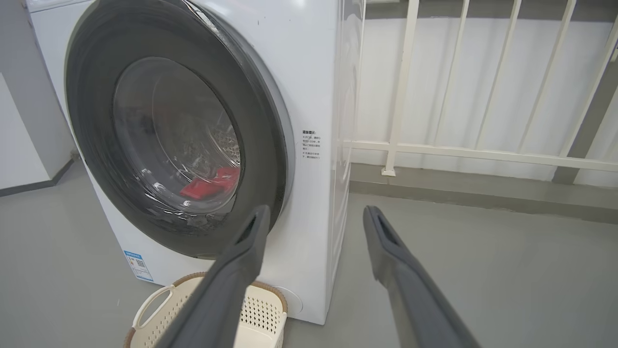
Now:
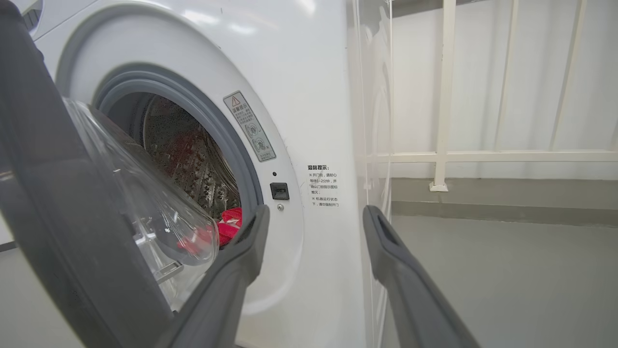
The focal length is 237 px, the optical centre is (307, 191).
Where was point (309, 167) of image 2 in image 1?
[303, 131]
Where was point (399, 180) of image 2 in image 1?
[357, 164]
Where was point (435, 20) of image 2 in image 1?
[400, 28]
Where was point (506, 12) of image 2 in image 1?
[455, 32]
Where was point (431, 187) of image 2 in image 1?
[383, 172]
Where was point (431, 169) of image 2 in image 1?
[384, 157]
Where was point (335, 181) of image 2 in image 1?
[318, 142]
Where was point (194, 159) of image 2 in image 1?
[182, 126]
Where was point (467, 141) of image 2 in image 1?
[414, 136]
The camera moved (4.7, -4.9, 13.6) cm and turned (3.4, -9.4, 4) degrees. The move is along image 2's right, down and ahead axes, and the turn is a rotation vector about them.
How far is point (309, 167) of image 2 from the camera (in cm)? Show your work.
In image 1: (303, 131)
Lens distortion: small
With the camera's turn undone = (303, 131) rotated by (-3.4, 9.4, -4) degrees = (338, 144)
Shift in x = 338 - 309 = 29 px
Pixels from centre = 338 - 307 = 31 px
Depth = (focal length * move right - pixels from centre * move ahead) / shift = (237 * 4.7 - 31 * 13.6) / 29 = (1113.9 - 421.6) / 29 = 692.3 / 29 = 23.9 cm
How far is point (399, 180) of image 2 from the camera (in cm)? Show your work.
In image 1: (357, 164)
Lens distortion: small
With the camera's turn undone = (357, 164) rotated by (-3.4, 9.4, -4) degrees = (397, 172)
Shift in y = 172 - 180 = -8 px, too small to triangulate
Estimated depth: about 120.7 cm
